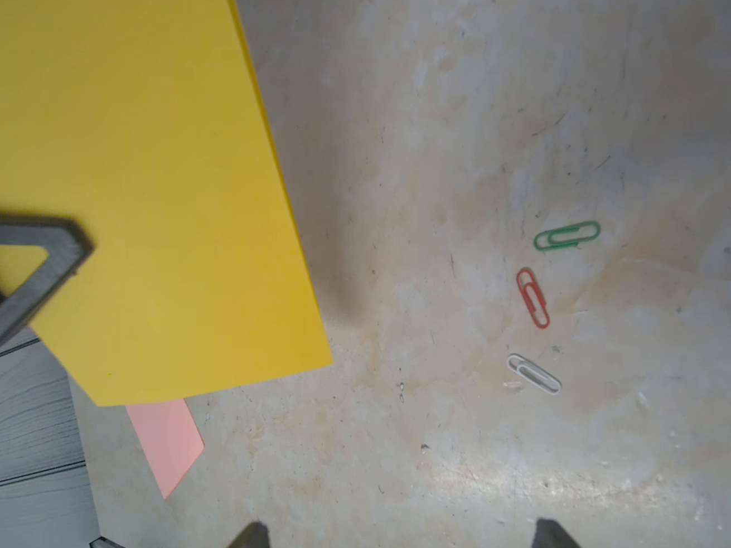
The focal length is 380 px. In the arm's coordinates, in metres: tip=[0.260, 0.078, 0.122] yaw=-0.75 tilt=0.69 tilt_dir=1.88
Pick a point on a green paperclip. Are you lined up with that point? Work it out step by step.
Green paperclip: pixel (567, 234)
Spot straight below the gripper: (537, 398)
Gap right in the image ≈ 0.010 m
Gap up in the image ≈ 0.073 m
Image right, in the arm's axes = (cos(yaw), sin(yaw)) = (cos(-0.75), sin(-0.75)) = (0.732, -0.682)
Image up, in the arm's axes = (-sin(yaw), cos(yaw)) = (0.682, 0.732)
Move = gap right · image right + gap up · image up = 0.010 · (0.732, -0.682) + 0.073 · (0.682, 0.732) = (0.057, 0.047) m
Goal = tip + move = (0.260, 0.078) + (0.057, 0.047) = (0.317, 0.125) m
Length of the move = √(0.057² + 0.047²) = 0.074 m
Lined up (within 0.02 m)? 0.074 ≥ 0.02, so no
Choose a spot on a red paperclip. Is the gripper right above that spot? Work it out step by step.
Red paperclip: pixel (533, 299)
Spot straight below the gripper: (537, 398)
Gap right in the image ≈ -0.003 m
Gap up in the image ≈ 0.046 m
Image right, in the arm's axes = (cos(yaw), sin(yaw)) = (cos(-0.75), sin(-0.75)) = (0.732, -0.682)
Image up, in the arm's axes = (-sin(yaw), cos(yaw)) = (0.682, 0.732)
Move = gap right · image right + gap up · image up = -0.003 · (0.732, -0.682) + 0.046 · (0.682, 0.732) = (0.029, 0.036) m
Goal = tip + move = (0.260, 0.078) + (0.029, 0.036) = (0.289, 0.114) m
Length of the move = √(0.029² + 0.036²) = 0.046 m
Lined up (within 0.02 m)? 0.046 ≥ 0.02, so no
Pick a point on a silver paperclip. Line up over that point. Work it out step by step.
Silver paperclip: pixel (533, 372)
Spot straight below the gripper: (537, 398)
Gap right in the image ≈ -0.002 m
Gap up in the image ≈ 0.013 m
Image right, in the arm's axes = (cos(yaw), sin(yaw)) = (cos(-0.75), sin(-0.75)) = (0.732, -0.682)
Image up, in the arm's axes = (-sin(yaw), cos(yaw)) = (0.682, 0.732)
Move = gap right · image right + gap up · image up = -0.002 · (0.732, -0.682) + 0.013 · (0.682, 0.732) = (0.007, 0.011) m
Goal = tip + move = (0.260, 0.078) + (0.007, 0.011) = (0.267, 0.089) m
Length of the move = √(0.007² + 0.011²) = 0.013 m
Lined up before the move (within 0.02 m)? 0.013 < 0.02, so yes
